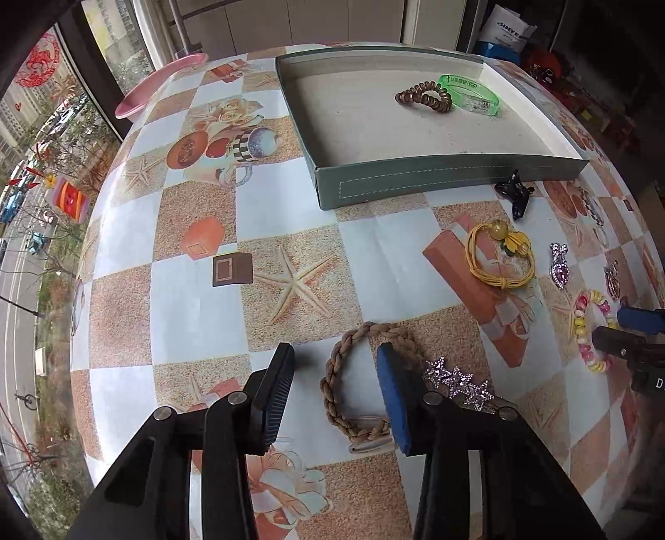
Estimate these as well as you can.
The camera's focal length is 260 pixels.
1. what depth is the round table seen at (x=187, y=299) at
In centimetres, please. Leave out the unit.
13.2
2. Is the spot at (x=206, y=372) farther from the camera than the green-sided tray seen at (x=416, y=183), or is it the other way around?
green-sided tray seen at (x=416, y=183)
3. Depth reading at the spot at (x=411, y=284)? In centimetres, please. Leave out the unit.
13.9
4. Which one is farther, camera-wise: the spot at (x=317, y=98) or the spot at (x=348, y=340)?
spot at (x=317, y=98)
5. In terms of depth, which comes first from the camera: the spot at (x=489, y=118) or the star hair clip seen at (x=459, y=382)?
star hair clip seen at (x=459, y=382)
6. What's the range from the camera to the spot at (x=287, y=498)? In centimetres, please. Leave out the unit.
9.8
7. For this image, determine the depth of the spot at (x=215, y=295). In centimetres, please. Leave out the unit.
13.4
